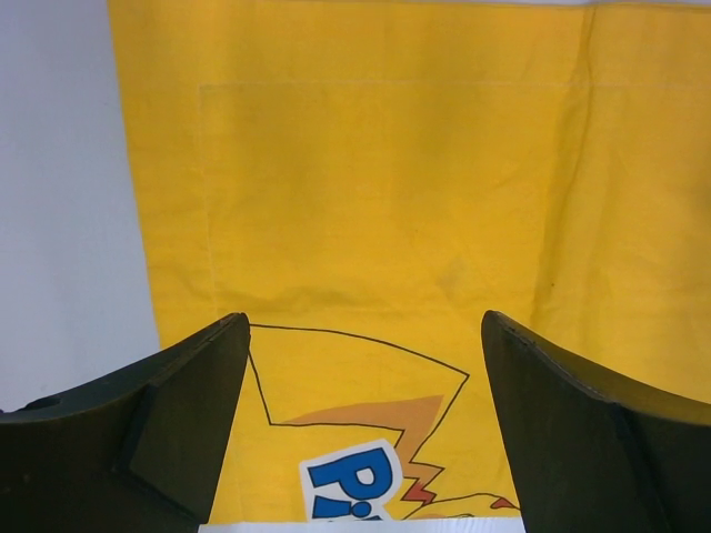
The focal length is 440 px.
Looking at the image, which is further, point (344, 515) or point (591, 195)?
point (344, 515)

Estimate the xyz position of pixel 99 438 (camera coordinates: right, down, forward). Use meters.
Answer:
(-0.041, 0.027, 0.067)

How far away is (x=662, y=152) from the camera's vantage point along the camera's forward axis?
10.77 inches

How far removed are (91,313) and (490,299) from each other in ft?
0.910

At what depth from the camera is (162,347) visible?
30.7cm

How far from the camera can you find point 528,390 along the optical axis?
105 mm

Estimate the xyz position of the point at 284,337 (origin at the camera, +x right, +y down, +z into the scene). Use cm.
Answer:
(-5.4, 5.0, 30.8)

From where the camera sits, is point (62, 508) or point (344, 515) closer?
point (62, 508)

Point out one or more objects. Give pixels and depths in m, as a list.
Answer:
- mat [367, 200]: 0.278 m

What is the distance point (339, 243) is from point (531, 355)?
0.643 ft

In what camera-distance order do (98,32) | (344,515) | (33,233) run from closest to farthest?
(98,32) → (33,233) → (344,515)

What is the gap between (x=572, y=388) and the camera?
82mm

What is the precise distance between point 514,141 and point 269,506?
1.122 feet

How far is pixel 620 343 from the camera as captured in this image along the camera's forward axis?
12.61 inches

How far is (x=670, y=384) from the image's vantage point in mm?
334

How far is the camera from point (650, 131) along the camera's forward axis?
0.269 m

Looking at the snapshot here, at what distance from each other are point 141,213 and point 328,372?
16.7 centimetres

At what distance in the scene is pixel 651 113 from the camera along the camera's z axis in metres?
0.265
